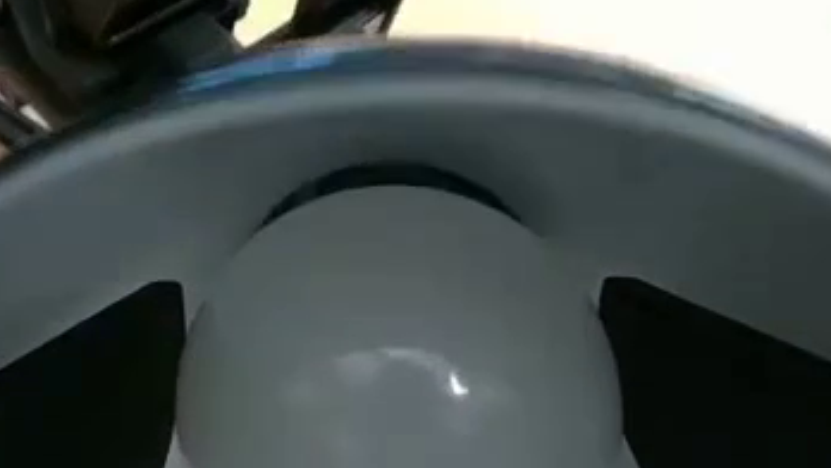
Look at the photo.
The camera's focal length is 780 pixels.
(1) Please estimate the fingertips' distance from the lightbulb at (x=383, y=392). (in centimeters) A rough figure will do. Digits only.
Solution: 2
